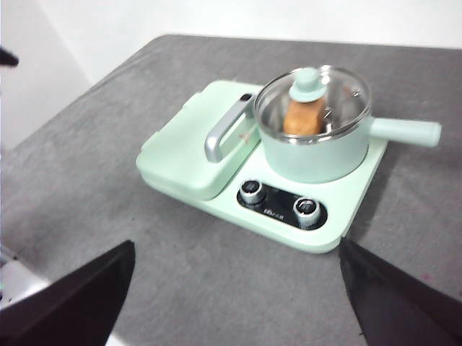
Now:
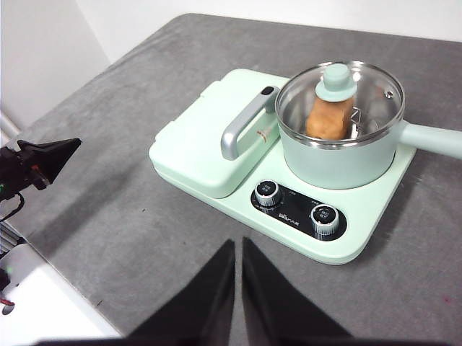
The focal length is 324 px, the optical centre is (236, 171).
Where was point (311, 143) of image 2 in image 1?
[289, 141]
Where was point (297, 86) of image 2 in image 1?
[273, 91]
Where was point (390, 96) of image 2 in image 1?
[356, 94]
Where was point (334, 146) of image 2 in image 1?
[310, 142]
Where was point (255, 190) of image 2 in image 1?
[240, 190]
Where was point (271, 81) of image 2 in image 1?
[249, 90]
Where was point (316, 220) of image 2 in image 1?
[299, 212]
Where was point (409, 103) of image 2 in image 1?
[378, 102]
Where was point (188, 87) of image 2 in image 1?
[170, 101]
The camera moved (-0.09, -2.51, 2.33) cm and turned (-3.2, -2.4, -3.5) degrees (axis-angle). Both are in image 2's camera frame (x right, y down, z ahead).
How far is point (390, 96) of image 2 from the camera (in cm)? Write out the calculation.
Match in image 1: (356, 94)
Lens distortion: small
Without the rotation = (356, 94) rotated by (3.2, 2.4, 3.5) degrees = (379, 81)
Parallax in y = 81 - 96 = -15 px
Pixels from centre = 81 - 171 = -90 px
Depth = (focal length · move down - pixels from centre · move ahead) / parallax = (324 · (-2.51) - (-90) · 2.33) / (-15) = (-813.24 - (-209.7)) / (-15) = -603.54 / (-15) = 40.2 cm
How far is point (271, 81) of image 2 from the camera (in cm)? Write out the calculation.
Match in image 1: (249, 90)
Lens distortion: small
Without the rotation = (249, 90) rotated by (3.2, 2.4, 3.5) degrees = (269, 72)
Parallax in y = 72 - 81 = -9 px, too small to triangulate
Depth ≈ 56.2 cm
